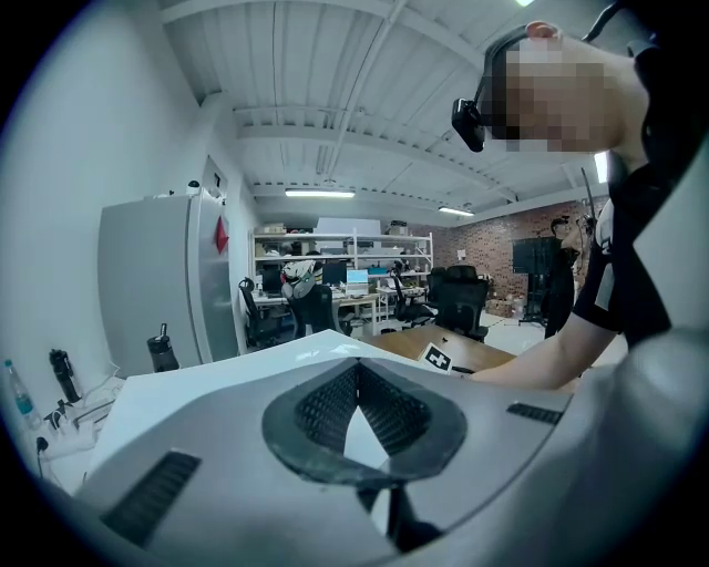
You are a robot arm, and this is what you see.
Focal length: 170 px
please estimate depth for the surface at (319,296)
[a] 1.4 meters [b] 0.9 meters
[a]
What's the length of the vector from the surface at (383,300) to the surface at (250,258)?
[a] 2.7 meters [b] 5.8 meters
[a]
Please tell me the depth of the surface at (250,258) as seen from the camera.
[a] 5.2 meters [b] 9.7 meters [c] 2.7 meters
[c]
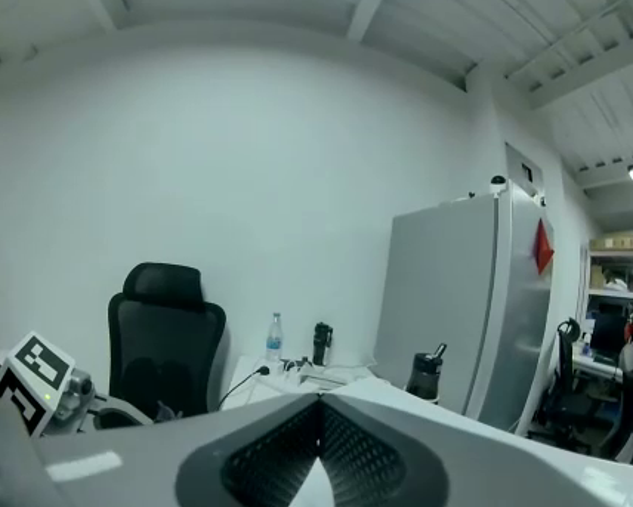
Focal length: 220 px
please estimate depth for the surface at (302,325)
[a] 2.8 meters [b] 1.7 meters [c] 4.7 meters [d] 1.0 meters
[d]
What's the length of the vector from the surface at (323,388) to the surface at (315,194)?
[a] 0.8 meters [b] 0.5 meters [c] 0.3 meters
[a]
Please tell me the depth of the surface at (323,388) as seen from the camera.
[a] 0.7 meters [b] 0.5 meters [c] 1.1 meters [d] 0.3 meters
[a]
